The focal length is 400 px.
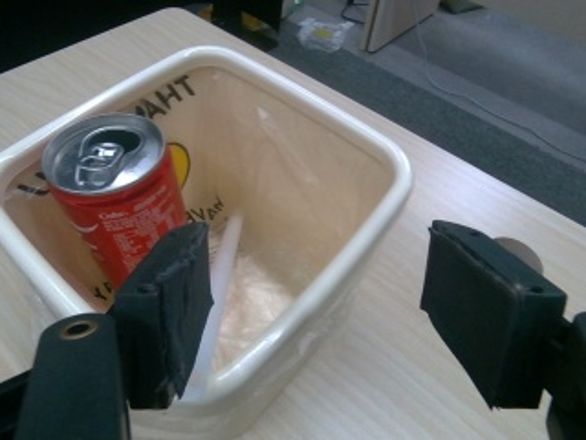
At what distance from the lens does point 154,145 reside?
18.2 cm

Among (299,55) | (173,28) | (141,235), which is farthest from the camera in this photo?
(299,55)

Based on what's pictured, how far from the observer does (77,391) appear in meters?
0.050

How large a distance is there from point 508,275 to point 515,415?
0.842 ft

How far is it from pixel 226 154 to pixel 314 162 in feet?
0.253

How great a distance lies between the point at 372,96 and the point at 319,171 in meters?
1.315

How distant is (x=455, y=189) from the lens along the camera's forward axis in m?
0.388

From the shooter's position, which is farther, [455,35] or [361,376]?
[455,35]

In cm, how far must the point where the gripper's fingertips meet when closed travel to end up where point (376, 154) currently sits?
10.4

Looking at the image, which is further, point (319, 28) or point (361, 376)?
point (319, 28)

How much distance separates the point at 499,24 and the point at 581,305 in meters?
1.926

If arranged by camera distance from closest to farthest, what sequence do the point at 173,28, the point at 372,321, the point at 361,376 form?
the point at 361,376
the point at 372,321
the point at 173,28

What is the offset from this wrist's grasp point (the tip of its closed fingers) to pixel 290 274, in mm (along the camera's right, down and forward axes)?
(-8, 36, 199)

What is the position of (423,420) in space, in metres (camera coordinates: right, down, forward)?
(0.086, 0.132, 0.263)

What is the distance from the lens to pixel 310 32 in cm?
167.8

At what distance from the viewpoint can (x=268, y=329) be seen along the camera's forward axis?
14.0cm

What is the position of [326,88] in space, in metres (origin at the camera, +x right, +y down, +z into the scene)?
(0.040, -0.155, 0.472)

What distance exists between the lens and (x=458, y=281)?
0.085m

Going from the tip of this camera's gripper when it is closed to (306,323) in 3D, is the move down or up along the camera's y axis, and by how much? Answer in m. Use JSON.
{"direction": "down", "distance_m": 0.032}

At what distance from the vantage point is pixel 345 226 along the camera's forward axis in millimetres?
256

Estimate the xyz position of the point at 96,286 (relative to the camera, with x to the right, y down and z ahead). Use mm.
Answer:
(-133, 45, 265)

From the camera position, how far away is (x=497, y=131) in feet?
4.590

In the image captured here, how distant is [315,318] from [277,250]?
0.551 feet

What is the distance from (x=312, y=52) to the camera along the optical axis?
1.591 metres

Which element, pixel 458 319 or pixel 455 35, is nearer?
pixel 458 319

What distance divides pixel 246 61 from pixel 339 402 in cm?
22.4

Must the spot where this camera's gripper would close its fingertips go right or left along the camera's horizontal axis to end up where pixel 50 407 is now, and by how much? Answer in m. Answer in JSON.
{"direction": "left", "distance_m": 0.035}
